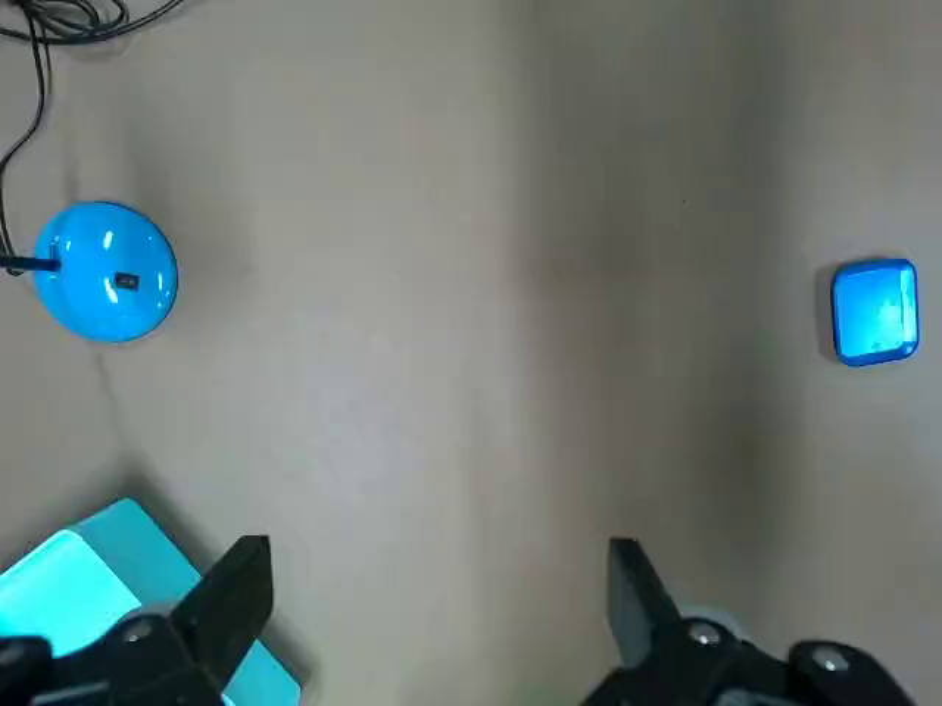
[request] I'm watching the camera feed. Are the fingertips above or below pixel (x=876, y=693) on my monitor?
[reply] The fingertips appear above pixel (x=876, y=693) in the image.
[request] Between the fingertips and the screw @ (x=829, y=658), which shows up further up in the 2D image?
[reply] The fingertips are further up in the 2D image.
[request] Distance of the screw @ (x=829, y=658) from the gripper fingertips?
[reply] Looks like 93mm.
